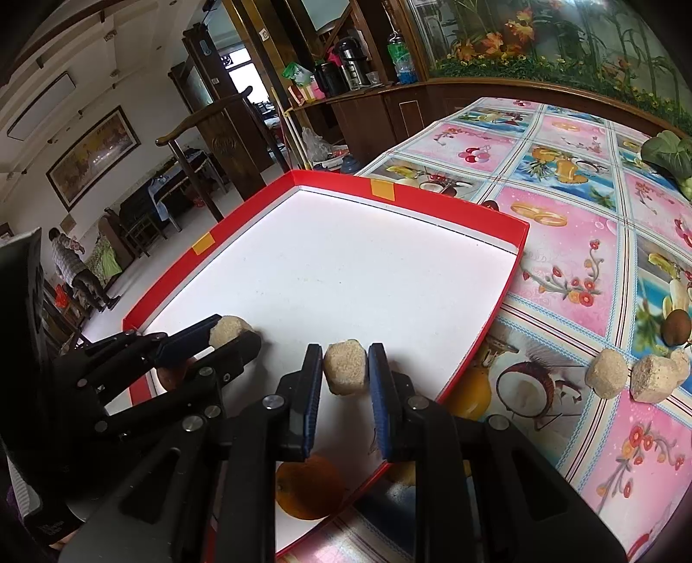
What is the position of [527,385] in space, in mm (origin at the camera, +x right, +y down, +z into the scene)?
(94, 51, 104)

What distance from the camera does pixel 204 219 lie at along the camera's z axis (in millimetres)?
2960

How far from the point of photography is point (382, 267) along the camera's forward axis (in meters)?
0.184

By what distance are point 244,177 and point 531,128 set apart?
1.014m

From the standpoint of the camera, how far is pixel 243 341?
14.7 cm

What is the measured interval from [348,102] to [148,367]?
162.3 centimetres

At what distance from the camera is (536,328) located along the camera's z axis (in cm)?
12.2

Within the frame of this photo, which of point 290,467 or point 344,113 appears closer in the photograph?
point 290,467

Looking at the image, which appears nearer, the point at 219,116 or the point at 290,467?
the point at 290,467

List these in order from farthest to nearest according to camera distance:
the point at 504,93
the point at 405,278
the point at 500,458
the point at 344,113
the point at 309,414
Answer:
the point at 344,113 > the point at 504,93 > the point at 405,278 > the point at 309,414 > the point at 500,458

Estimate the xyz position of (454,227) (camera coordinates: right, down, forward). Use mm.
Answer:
(83, -44, 183)

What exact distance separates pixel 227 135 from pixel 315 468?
115.9 centimetres

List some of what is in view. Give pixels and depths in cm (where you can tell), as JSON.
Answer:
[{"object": "flowered tablecloth", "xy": [558, 276], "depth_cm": 13.5}, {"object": "brown fruit", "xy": [677, 327]}, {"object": "orange", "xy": [309, 487], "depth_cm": 8.5}]

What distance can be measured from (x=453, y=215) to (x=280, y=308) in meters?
0.142

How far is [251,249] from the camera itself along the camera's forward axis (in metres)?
0.253

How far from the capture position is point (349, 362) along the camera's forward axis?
121mm

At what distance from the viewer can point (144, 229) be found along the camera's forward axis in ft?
9.882

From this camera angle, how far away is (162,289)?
23.7cm
